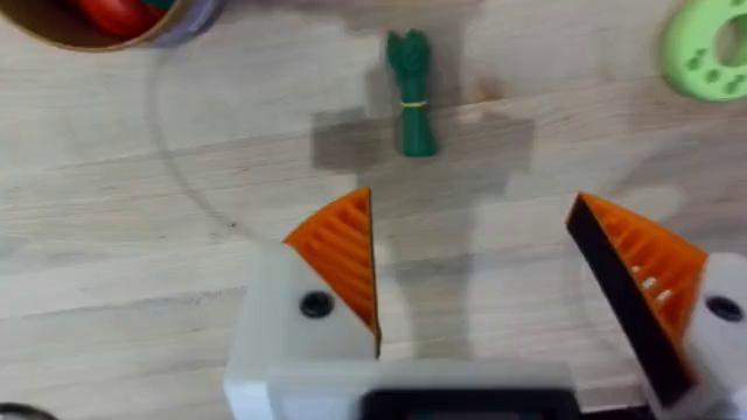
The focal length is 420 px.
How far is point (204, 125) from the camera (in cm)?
35.8
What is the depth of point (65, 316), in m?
0.400
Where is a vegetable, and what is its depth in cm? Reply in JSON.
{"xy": [410, 95], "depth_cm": 33.9}
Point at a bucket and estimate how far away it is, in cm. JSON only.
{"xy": [111, 18], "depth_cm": 29.9}
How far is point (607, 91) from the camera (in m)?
0.355
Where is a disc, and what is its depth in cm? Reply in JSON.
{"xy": [706, 49], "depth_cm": 33.2}
